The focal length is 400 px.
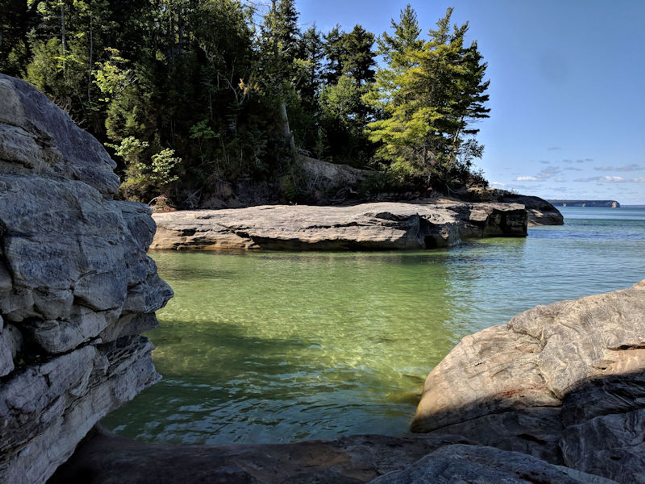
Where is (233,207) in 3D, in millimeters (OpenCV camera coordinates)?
(-5304, -2077, 23703)

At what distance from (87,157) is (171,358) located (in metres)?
2.89

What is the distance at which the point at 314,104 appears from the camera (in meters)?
34.9

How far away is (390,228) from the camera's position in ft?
51.9

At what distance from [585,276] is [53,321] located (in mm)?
11977

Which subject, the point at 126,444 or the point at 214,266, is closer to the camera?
the point at 126,444

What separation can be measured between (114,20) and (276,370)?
93.4ft

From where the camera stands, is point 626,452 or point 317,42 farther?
point 317,42

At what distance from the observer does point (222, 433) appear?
138 inches

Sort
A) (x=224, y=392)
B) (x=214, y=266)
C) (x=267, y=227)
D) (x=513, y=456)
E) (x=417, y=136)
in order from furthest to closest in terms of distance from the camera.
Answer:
1. (x=417, y=136)
2. (x=267, y=227)
3. (x=214, y=266)
4. (x=224, y=392)
5. (x=513, y=456)

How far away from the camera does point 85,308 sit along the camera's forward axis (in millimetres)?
2584

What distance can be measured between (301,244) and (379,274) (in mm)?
5428

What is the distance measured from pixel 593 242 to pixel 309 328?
19897mm

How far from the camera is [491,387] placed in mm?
3643

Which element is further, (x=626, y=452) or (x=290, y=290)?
(x=290, y=290)

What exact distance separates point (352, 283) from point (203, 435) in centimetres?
688

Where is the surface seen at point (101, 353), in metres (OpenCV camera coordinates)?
(-1.60, 0.81, 2.87)

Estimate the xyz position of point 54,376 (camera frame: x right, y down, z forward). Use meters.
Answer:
(-1.52, 0.76, 2.23)

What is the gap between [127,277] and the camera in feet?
10.2

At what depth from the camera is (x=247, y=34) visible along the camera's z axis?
2638 centimetres

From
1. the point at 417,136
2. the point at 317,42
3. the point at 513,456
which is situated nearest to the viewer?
the point at 513,456

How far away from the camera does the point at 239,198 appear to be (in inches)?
955

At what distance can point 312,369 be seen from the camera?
489 centimetres
